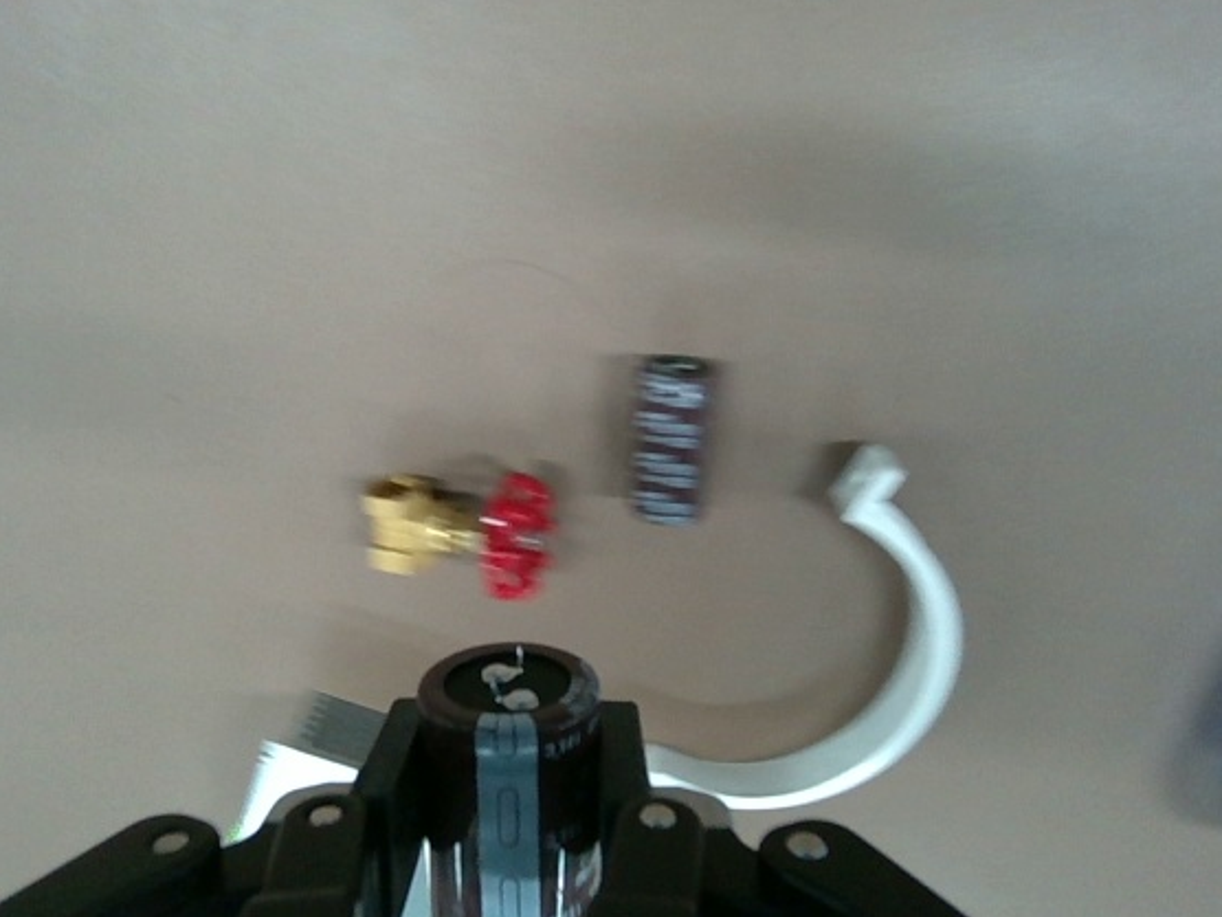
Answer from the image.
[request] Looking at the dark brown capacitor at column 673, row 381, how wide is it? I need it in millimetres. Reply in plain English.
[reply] The dark brown capacitor at column 673, row 381 is roughly 27 millimetres across.
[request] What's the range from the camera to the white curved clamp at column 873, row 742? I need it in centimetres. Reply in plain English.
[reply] The camera is separated from the white curved clamp at column 873, row 742 by 37.9 centimetres.
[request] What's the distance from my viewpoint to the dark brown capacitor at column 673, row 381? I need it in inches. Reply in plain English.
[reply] Seen from the camera, the dark brown capacitor at column 673, row 381 lies at a depth of 12.3 inches.
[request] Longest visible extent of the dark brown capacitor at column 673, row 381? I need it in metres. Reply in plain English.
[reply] The longest visible dimension of the dark brown capacitor at column 673, row 381 is 0.064 metres.
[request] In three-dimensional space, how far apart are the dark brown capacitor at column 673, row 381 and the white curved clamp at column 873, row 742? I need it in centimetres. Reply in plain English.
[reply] The vector from the dark brown capacitor at column 673, row 381 to the white curved clamp at column 873, row 742 has a length of 19.5 centimetres.
